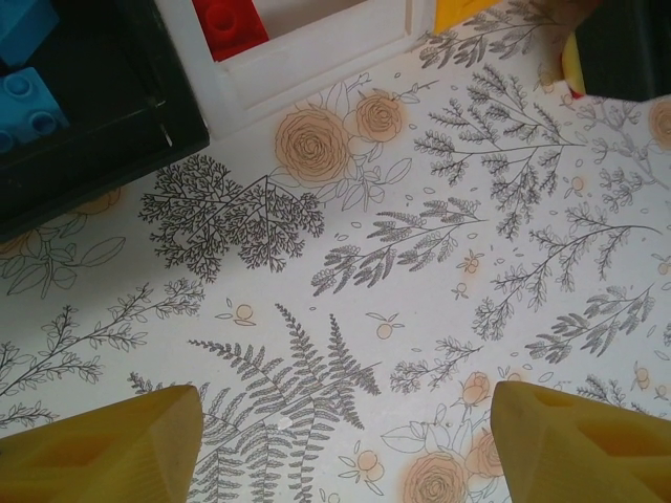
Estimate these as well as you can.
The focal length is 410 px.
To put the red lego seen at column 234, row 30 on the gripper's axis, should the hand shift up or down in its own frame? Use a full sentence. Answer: In the gripper's frame, the vertical direction toward the red lego seen at column 234, row 30 is up.
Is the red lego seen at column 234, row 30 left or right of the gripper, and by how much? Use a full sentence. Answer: Centering the tool tip on the red lego seen at column 234, row 30 calls for a sideways translation of 0.049 metres to the left.
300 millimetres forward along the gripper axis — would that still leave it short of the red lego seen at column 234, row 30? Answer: no
